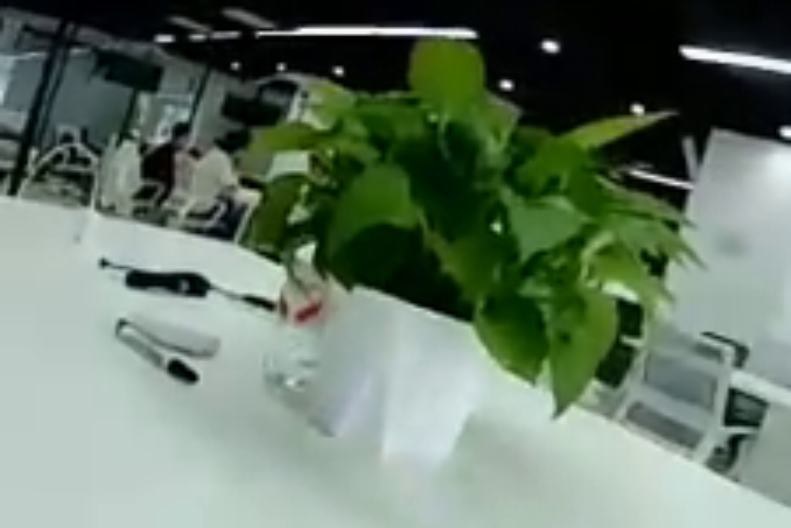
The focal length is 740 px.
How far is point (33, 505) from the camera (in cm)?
33.0
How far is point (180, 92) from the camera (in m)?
4.920
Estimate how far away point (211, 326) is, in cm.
84.5
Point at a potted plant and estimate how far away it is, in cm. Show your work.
Pixel: (467, 229)
Opposite edges: (413, 60), (525, 380)
Size in pixels = sqrt((525 - 413)**2 + (380 - 60)**2) = 339 px
True size ~ 25.7 cm
Distance = focal length * true size / size in pixels = 740 * 25.7 / 339 = 56.1 cm
